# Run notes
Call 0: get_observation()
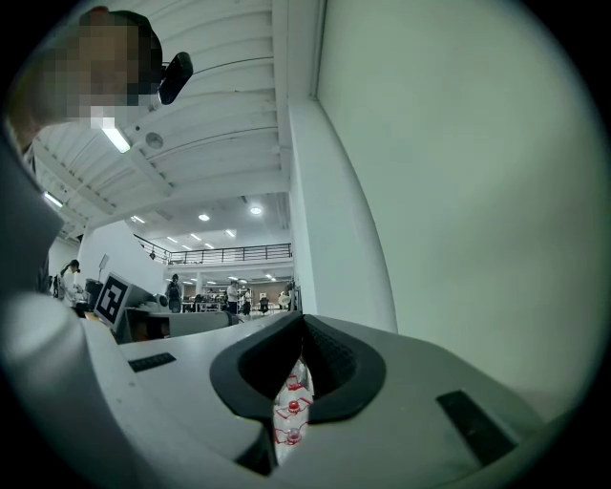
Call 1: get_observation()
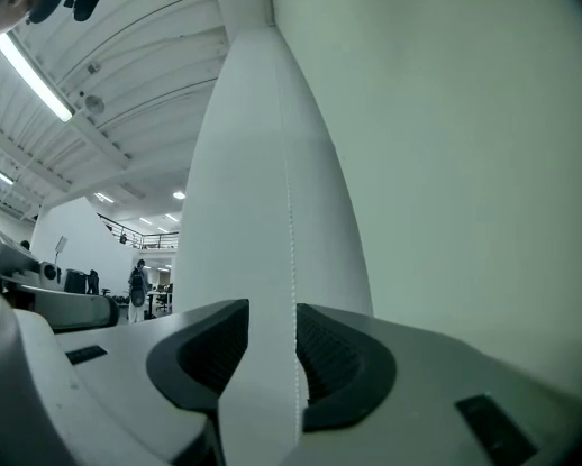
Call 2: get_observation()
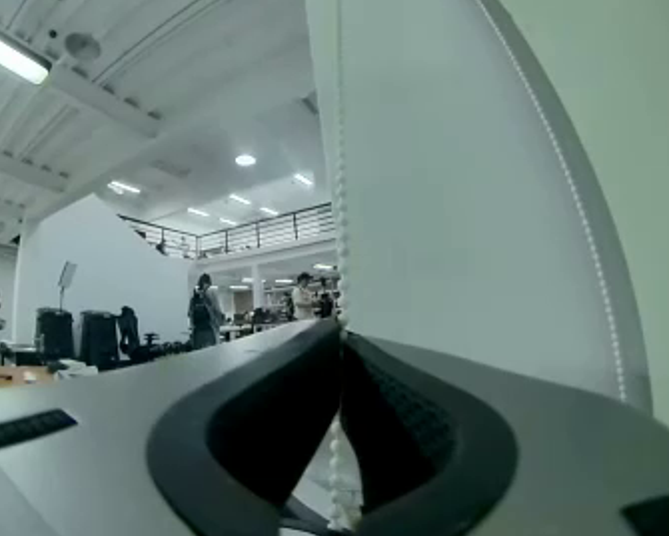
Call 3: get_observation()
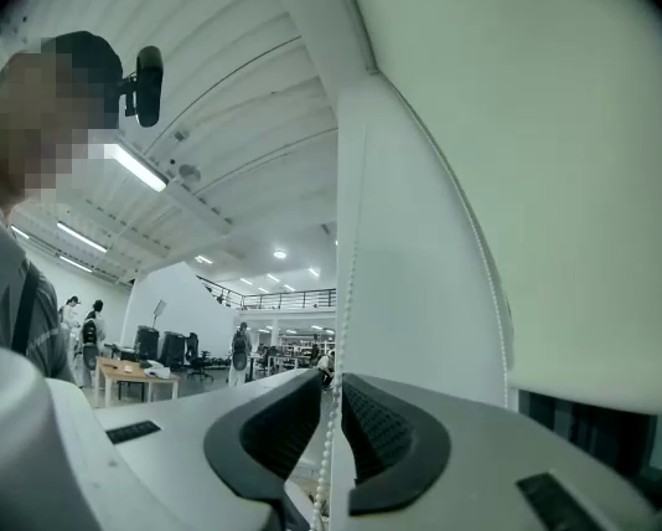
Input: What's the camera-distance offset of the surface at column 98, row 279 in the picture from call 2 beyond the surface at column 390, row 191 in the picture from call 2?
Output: about 367.4 cm
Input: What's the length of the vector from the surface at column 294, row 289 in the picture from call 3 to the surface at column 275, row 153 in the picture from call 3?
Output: about 338.9 cm
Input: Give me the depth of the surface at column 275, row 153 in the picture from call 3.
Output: about 140.9 cm
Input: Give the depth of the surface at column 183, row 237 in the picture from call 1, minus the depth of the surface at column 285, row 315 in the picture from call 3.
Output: -412.4 cm
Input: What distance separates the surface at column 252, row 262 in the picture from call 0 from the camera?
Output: about 332.6 cm
